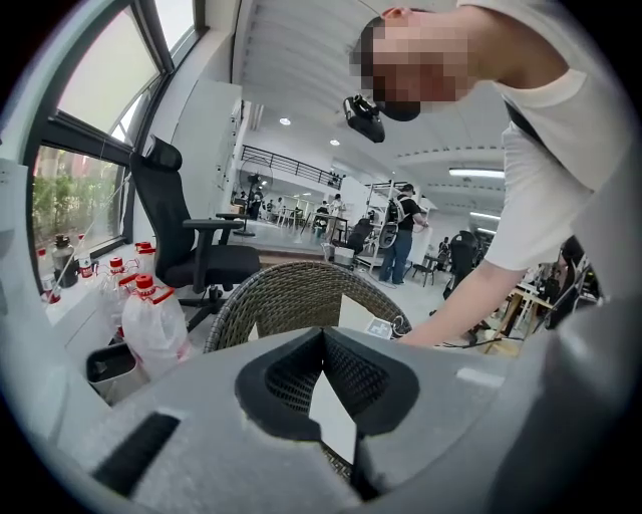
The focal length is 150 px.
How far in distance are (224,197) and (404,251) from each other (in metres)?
2.929

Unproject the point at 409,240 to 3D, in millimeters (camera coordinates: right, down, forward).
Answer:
(1550, -224, 2429)

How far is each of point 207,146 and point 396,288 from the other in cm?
307.3

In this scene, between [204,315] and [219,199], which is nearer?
[204,315]

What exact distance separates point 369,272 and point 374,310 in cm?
259.6

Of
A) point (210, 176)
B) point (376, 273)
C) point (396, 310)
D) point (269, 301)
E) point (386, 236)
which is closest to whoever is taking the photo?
point (269, 301)

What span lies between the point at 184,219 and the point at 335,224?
10.414ft

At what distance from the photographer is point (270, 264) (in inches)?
80.72

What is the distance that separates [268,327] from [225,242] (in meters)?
0.980

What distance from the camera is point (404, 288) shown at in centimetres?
251.4

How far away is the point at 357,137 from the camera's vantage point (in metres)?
2.667

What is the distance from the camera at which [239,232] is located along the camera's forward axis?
2.576 metres

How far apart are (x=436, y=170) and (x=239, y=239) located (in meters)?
4.614

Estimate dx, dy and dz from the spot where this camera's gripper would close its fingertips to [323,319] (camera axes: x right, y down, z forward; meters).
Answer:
(-0.001, 0.153, 0.335)

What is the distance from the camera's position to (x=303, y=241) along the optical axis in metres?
3.562

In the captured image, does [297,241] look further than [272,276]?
Yes

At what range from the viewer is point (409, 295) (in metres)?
2.232

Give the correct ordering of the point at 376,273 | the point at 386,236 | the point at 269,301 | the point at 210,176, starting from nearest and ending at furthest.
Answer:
1. the point at 269,301
2. the point at 210,176
3. the point at 386,236
4. the point at 376,273

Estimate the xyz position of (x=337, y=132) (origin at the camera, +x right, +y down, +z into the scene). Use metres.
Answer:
(0.317, -2.374, 2.488)

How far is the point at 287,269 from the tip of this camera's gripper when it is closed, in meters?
0.278

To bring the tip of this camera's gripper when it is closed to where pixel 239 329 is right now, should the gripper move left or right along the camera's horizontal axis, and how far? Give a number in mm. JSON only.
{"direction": "left", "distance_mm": 149}

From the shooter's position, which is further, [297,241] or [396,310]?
[297,241]

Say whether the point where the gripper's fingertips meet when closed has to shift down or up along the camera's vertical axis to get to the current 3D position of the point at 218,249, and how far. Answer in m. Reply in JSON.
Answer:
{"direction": "up", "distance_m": 0.078}

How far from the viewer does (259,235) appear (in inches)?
119.28

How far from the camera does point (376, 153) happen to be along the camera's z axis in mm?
3015

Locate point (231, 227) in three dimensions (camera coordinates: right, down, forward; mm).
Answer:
(-349, -100, 532)

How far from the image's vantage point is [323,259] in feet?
9.580
